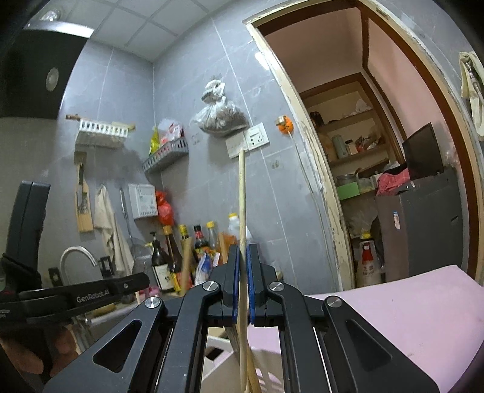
1. How wide should I open the fingers to get around the switch plate at x=256, y=135?
3.2 inches
2. quick check: the basket at x=175, y=149 or the plastic bag at x=220, y=118 closer to cam?
the plastic bag
3. In this picture, how far from the camera is the switch plate at x=256, y=135?
26.0 inches
